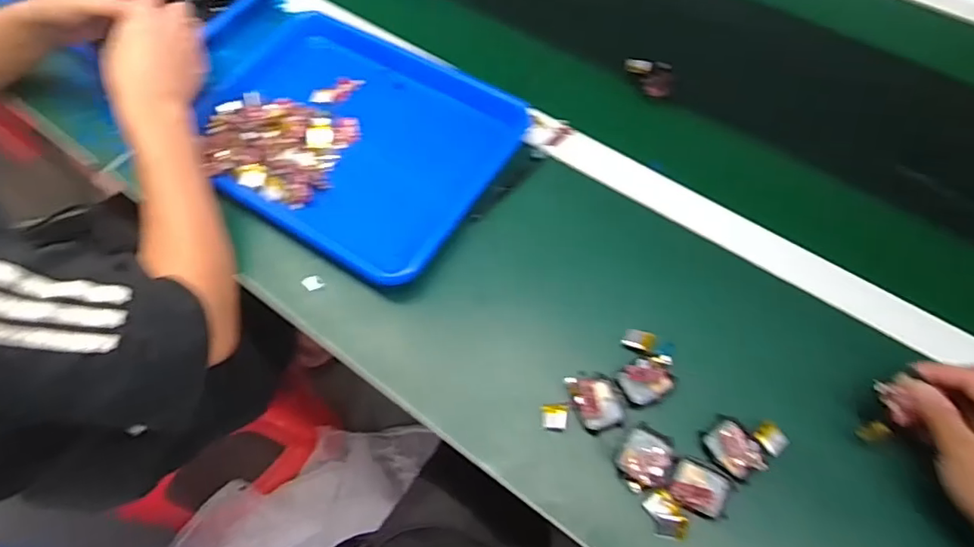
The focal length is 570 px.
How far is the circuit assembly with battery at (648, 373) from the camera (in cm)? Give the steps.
Opposite edges: (641, 330), (641, 407)
True size: about 6.7 cm
Apparent size = 407 - 330 = 77 px
Distance from the camera = focal length * true size / apparent size = 570 * 6.7 / 77 = 49.6 cm
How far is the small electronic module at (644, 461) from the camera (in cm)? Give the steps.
Opposite edges: (661, 434), (632, 487)
True size: about 4.9 cm
Apparent size = sqrt((661 - 632)^2 + (487 - 434)^2) = 60 px
Distance from the camera = focal length * true size / apparent size = 570 * 4.9 / 60 = 46.5 cm
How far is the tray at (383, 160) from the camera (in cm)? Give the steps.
Opposite edges: (210, 23), (509, 161)
True size: about 35.6 cm
Apparent size = sqrt((509 - 210)^2 + (161 - 23)^2) = 329 px
Distance from the camera = focal length * true size / apparent size = 570 * 35.6 / 329 = 61.7 cm
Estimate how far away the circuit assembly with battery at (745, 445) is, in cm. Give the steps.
Opposite edges: (712, 423), (768, 469)
True size: about 5.8 cm
Apparent size = sqrt((768 - 712)^2 + (469 - 423)^2) = 72 px
Distance from the camera = focal length * true size / apparent size = 570 * 5.8 / 72 = 45.9 cm
